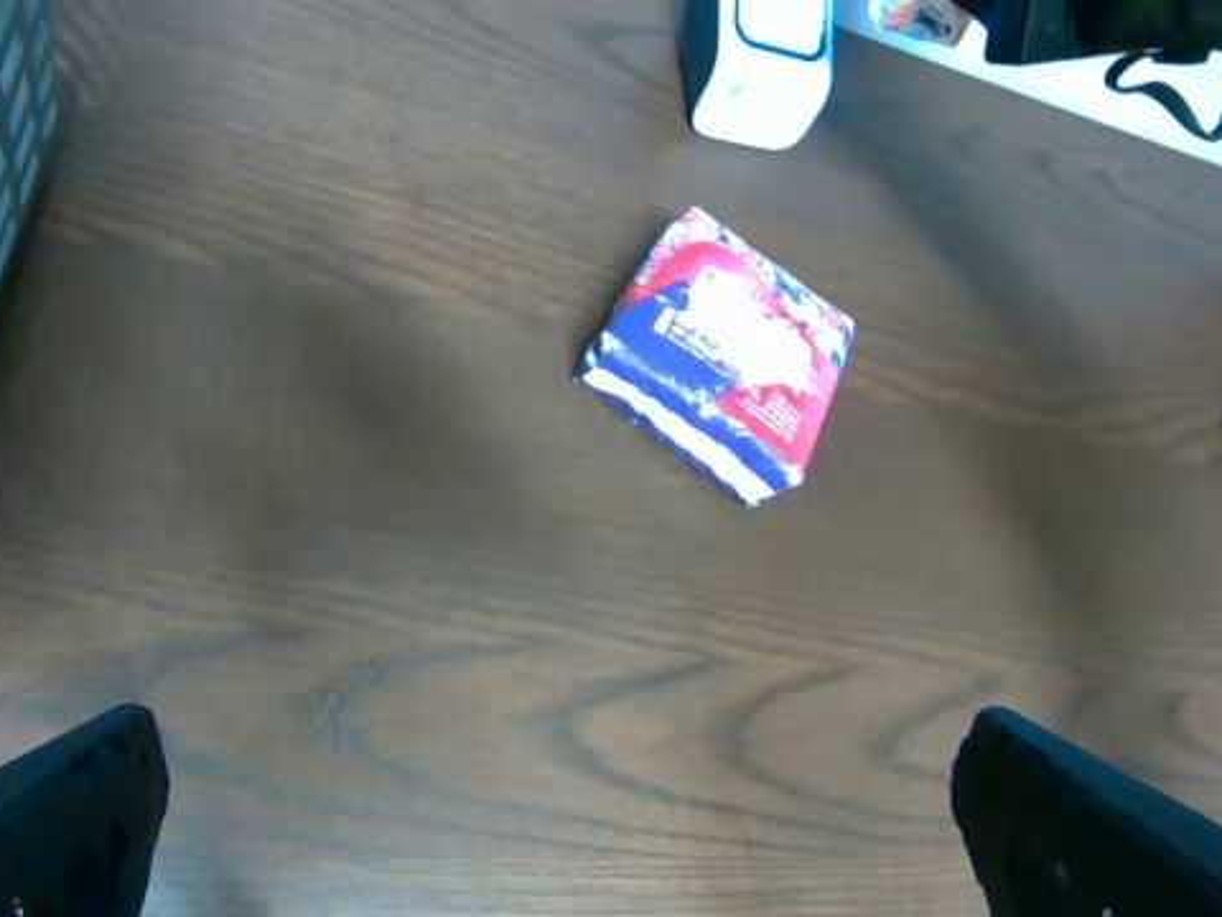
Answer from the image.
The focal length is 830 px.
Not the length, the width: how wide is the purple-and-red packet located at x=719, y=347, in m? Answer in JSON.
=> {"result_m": 0.137}
